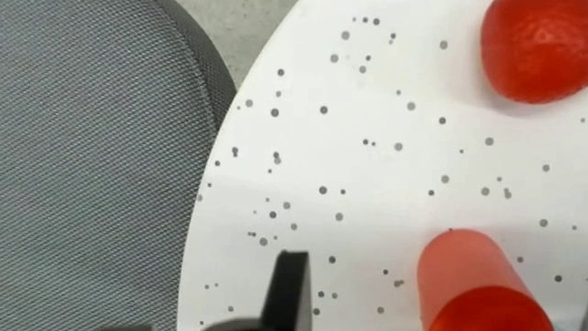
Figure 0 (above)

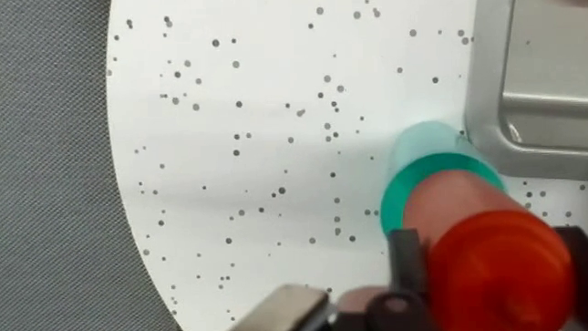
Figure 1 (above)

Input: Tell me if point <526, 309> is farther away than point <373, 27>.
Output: no
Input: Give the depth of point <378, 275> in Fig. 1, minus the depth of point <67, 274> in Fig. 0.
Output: -7.6 cm
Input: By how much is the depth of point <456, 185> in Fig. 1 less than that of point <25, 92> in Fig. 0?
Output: 20.4 cm
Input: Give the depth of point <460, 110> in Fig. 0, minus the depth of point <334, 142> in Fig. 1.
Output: -6.0 cm
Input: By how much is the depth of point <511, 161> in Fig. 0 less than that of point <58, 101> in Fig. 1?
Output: 17.4 cm
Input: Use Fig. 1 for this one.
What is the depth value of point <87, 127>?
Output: around 42.0 cm
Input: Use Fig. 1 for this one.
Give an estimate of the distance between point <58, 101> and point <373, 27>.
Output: around 21.7 cm
